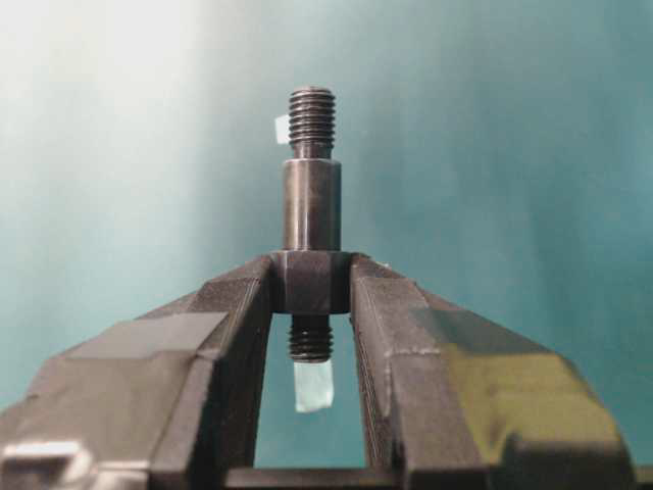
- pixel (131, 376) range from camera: 73 millimeters
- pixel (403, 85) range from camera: 247 millimeters
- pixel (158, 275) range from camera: 225 millimeters
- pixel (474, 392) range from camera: 71 millimeters
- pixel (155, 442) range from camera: 62 millimeters
